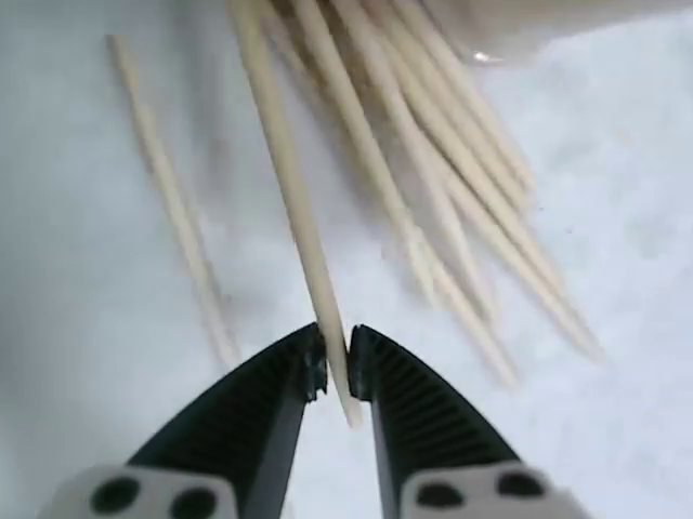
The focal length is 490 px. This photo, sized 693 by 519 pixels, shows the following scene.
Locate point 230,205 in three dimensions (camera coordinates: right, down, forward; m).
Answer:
(-0.038, -0.016, 0.145)

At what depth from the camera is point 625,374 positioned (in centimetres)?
16.8

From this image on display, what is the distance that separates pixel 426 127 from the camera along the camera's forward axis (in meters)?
0.140

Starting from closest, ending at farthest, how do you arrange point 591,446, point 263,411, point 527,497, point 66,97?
point 527,497
point 263,411
point 66,97
point 591,446

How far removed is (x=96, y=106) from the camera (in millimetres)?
134

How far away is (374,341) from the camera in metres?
0.127

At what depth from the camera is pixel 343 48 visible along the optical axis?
0.133m

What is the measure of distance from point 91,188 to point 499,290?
12.7 cm

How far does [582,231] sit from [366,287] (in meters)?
0.069

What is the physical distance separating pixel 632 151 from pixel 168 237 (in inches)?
5.49

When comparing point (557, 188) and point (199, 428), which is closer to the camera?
point (199, 428)

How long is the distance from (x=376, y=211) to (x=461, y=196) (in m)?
0.026

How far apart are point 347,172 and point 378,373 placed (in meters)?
0.061

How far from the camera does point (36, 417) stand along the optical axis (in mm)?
163

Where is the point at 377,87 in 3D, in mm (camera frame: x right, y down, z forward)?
(5, -48, 135)

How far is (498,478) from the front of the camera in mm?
77

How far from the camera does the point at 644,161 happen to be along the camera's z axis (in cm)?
14.4

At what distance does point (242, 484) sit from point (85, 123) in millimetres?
109

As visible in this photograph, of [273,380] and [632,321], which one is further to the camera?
[632,321]

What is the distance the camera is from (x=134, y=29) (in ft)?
0.421

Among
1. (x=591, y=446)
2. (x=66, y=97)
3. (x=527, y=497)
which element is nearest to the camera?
(x=527, y=497)

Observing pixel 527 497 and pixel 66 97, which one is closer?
pixel 527 497

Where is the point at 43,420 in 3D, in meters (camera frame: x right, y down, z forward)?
(-0.106, 0.054, 0.164)
